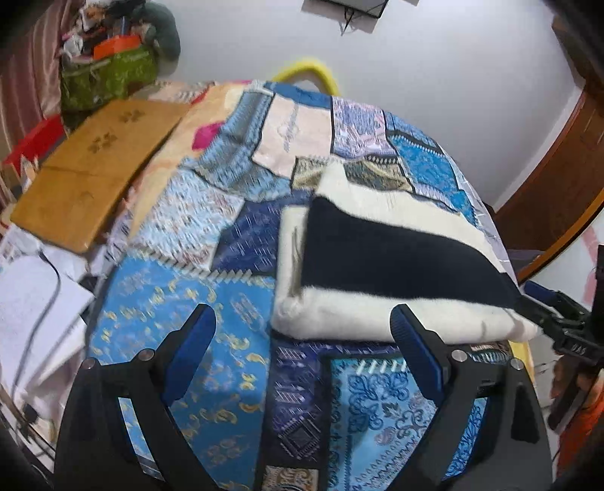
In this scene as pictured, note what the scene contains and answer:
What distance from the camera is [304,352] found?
0.587 feet

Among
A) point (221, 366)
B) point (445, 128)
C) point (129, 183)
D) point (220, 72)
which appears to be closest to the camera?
point (221, 366)

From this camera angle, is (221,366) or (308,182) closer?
(221,366)

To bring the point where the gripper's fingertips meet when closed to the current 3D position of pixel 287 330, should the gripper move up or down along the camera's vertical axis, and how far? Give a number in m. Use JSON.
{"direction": "down", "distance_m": 0.033}

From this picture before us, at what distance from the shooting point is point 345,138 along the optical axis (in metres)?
0.529

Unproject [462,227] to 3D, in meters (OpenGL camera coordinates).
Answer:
(0.269, 0.027, -0.324)

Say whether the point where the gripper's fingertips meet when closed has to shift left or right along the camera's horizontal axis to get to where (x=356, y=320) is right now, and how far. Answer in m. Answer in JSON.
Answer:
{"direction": "right", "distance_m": 0.043}

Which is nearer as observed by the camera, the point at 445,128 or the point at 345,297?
the point at 345,297

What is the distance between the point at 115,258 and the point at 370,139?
62.8cm

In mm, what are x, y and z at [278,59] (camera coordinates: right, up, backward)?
(-144, 1083, -1044)

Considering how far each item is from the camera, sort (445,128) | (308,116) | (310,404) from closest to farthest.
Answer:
(310,404) → (308,116) → (445,128)

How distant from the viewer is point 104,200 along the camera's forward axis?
29.3 cm

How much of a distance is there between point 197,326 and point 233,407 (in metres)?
0.110

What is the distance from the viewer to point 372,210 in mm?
281

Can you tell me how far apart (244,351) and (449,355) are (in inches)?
6.42

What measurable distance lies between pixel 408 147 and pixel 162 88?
90.6 centimetres

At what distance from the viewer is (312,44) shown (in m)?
0.964

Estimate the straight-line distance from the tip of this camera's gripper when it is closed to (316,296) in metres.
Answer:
0.045

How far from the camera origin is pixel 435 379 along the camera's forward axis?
61 mm

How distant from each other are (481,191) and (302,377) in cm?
242.4

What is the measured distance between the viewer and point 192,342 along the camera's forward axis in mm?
82

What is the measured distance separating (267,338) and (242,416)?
0.073 meters

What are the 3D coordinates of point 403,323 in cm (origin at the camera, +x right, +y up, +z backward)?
(4.5, -3.6, -9.3)

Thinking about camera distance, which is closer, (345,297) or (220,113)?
(345,297)

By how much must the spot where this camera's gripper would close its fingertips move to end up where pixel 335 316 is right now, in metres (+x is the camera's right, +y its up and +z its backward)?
(0.025, -0.021, -0.041)

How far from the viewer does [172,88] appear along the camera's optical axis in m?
0.631

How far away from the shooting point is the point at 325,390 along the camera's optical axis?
156mm
